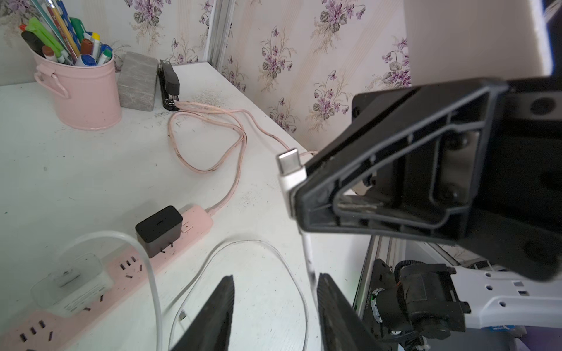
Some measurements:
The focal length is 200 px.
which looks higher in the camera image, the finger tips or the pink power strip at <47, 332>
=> the finger tips
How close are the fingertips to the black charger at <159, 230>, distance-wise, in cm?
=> 20.3
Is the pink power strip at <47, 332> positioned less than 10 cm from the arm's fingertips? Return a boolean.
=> false
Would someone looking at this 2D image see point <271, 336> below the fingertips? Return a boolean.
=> true
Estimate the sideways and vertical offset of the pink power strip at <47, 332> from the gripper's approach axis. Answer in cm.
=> left: 22.4; down: 12.9
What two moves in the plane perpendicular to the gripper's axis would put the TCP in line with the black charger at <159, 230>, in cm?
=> left: 14.3; down: 7.8
